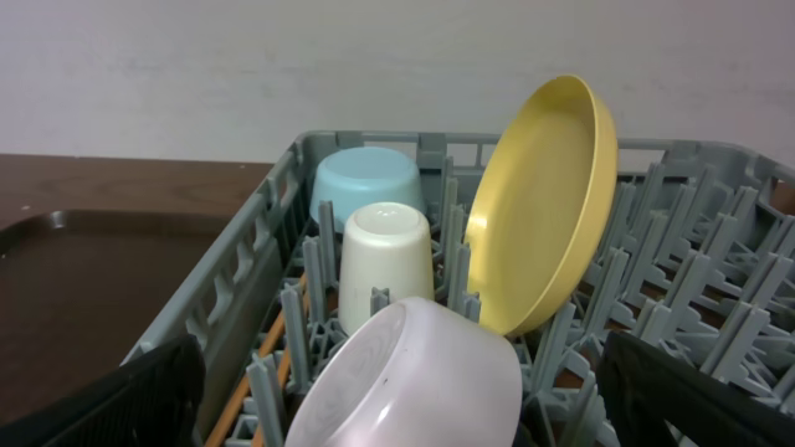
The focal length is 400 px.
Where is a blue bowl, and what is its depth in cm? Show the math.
Pixel: (367, 180)
Endpoints: (312, 197), (419, 171)
Apparent size = √((419 − 312)² + (197 − 171)²) = 110 px
Real size ≈ 10.2 cm
Depth = focal length × real size ÷ apparent size = 400 × 10.2 ÷ 110 = 37.1 cm
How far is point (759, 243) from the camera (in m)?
0.401
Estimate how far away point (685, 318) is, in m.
0.321
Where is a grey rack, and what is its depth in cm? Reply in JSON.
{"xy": [708, 298], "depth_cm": 34.7}
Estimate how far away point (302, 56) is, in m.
0.552
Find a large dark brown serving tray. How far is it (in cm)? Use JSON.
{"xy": [86, 273], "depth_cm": 39.1}
